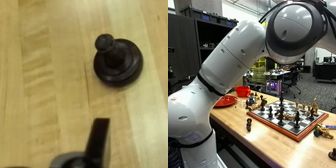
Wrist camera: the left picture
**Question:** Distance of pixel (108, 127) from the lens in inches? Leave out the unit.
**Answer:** 5.7

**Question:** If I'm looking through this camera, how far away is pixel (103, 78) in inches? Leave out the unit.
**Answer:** 9.5

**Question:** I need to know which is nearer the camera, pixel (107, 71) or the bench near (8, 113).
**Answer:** pixel (107, 71)

